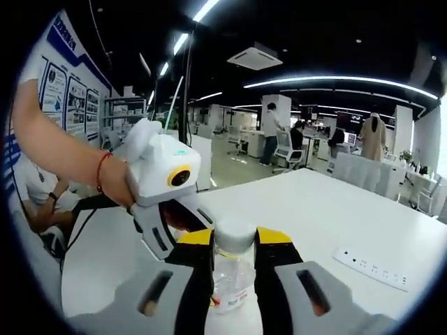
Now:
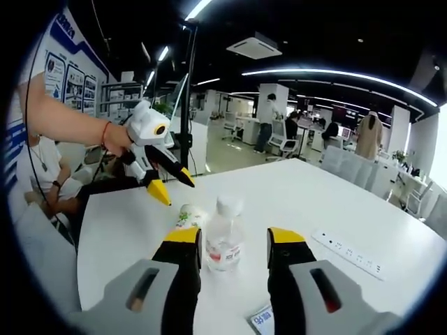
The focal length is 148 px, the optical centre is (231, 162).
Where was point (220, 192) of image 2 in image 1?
[226, 211]
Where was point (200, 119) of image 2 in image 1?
[203, 134]
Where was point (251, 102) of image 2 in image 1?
[255, 115]
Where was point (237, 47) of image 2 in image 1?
[237, 58]
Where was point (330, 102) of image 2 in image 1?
[333, 109]
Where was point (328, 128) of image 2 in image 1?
[334, 135]
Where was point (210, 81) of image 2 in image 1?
[212, 95]
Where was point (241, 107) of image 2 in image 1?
[245, 120]
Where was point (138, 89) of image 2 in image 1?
[141, 104]
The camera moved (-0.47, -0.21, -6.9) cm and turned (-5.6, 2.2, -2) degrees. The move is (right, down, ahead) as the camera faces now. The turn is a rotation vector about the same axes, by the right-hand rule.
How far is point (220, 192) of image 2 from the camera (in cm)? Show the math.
In image 1: (226, 211)
Lens distortion: small
With the camera's turn undone = (226, 211) rotated by (5.6, -2.2, 2) degrees = (219, 195)
Shift in y = 195 - 192 = 3 px, too small to triangulate
Depth: about 50.2 cm
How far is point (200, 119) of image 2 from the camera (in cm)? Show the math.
In image 1: (203, 134)
Lens distortion: small
With the camera's turn undone = (203, 134) rotated by (5.6, -2.2, 2) degrees = (198, 117)
Shift in x = 198 - 200 = -2 px, too small to triangulate
Depth: about 275.2 cm
